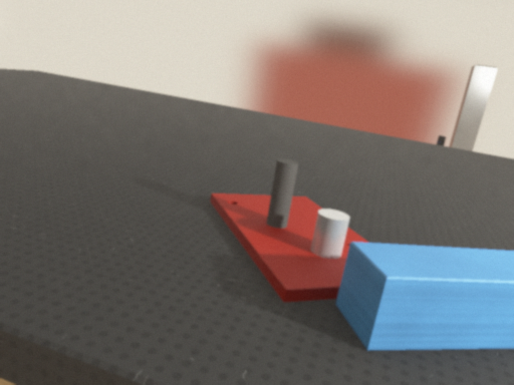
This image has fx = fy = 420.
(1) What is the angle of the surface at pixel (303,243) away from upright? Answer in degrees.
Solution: 90 deg.
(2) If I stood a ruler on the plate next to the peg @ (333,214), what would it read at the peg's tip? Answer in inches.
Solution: 1.1 inches.
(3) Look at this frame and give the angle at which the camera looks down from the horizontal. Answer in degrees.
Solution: 16 deg.
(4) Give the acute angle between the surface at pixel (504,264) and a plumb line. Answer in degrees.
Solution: 90 deg.
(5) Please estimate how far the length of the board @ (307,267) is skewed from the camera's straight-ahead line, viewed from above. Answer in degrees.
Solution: 23 deg.
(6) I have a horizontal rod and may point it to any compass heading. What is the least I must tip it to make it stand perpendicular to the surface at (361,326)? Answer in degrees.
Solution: 0 deg.
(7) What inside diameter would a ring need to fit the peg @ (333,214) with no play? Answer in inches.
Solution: 0.8 inches.
